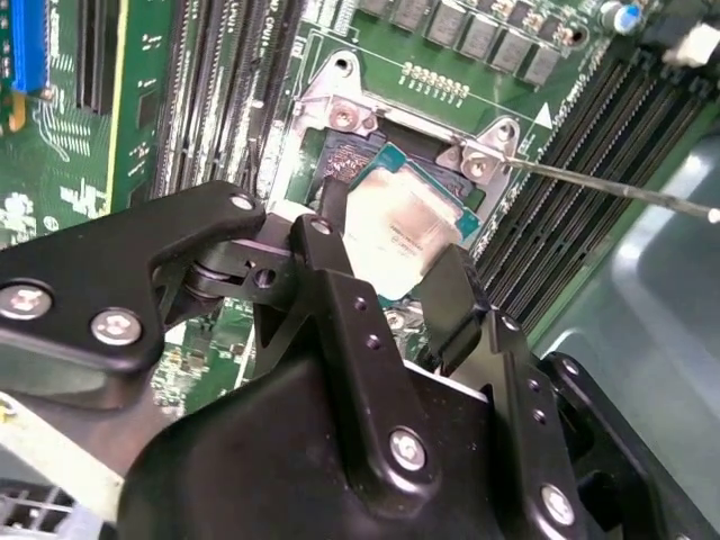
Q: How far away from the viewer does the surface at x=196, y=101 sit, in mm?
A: Approximately 136 mm
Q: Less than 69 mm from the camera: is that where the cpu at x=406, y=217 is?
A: No
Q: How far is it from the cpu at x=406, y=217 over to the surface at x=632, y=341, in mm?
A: Approximately 90 mm
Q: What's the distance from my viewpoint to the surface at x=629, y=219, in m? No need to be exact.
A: Approximately 0.16 m
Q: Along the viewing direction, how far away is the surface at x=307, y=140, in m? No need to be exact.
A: Approximately 0.15 m
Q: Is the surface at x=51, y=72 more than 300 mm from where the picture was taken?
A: No
